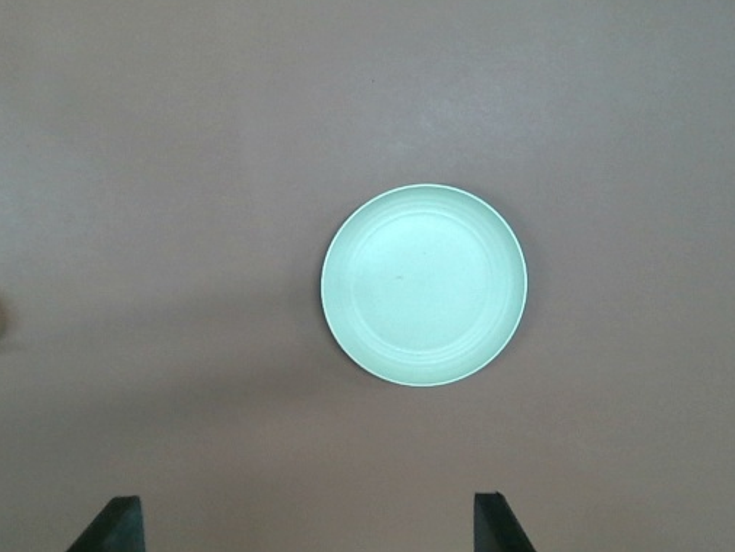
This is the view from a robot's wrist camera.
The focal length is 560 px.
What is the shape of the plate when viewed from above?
Round
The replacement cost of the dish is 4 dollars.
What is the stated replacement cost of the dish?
4 dollars
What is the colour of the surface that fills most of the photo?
The surface is a greyish brown.
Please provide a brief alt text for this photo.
An empty pale green plate rests on a plain greyish-brown surface, with two dark gripper tips visible at the bottom edge.
What is the depth value of the green plate at pixel (424, 285)? A rough figure will do.
Depth: 64 centimetres.
